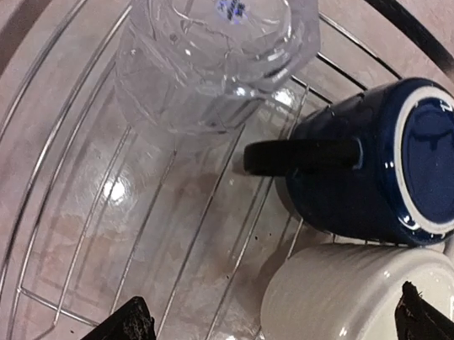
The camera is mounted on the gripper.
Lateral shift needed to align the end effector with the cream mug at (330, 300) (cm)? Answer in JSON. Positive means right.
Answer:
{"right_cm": 2.4}
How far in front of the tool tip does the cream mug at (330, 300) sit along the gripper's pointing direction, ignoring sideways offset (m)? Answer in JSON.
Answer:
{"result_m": 0.015}
